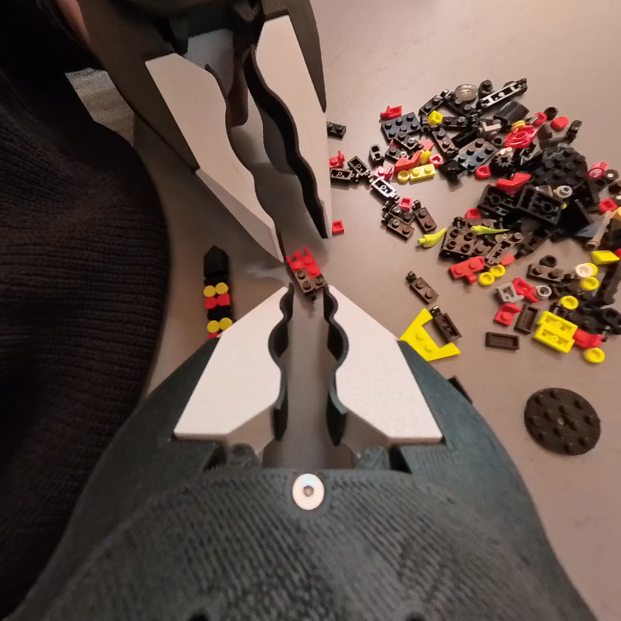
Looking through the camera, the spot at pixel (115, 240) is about 168mm away.
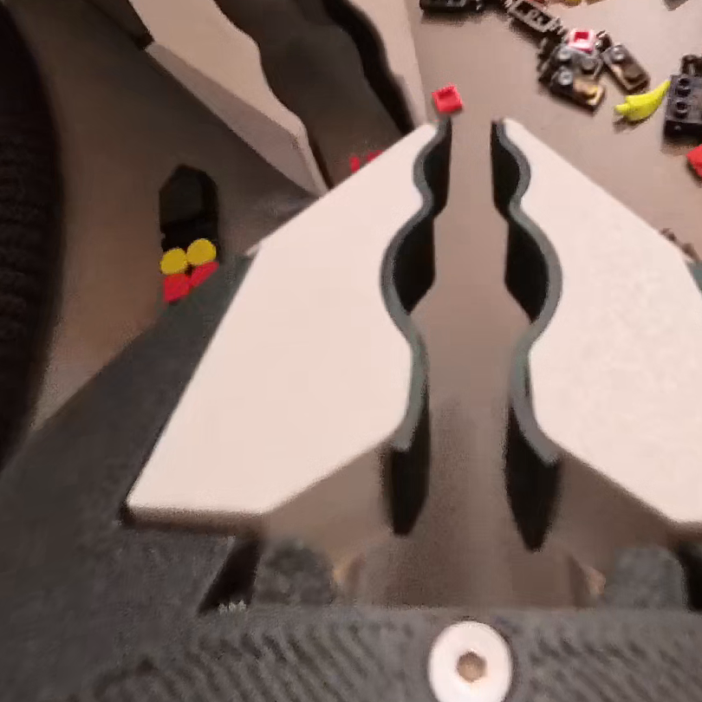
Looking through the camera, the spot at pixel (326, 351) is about 84mm away.
